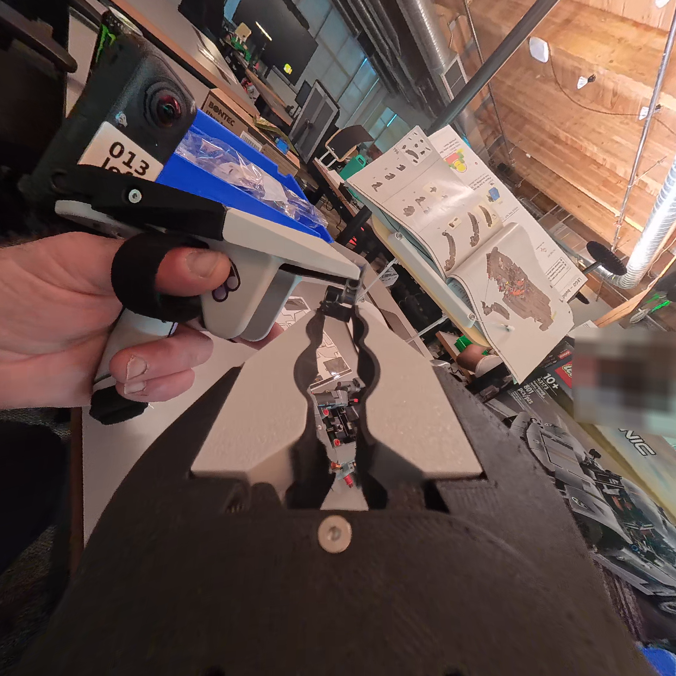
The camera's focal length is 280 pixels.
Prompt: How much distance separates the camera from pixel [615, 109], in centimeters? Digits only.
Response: 349.9

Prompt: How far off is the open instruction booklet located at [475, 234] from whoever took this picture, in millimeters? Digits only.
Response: 524

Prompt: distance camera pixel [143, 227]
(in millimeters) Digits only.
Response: 135

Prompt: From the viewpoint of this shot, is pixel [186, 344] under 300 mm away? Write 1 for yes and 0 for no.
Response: 1

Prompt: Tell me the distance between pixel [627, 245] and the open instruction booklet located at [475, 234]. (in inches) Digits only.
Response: 257.1

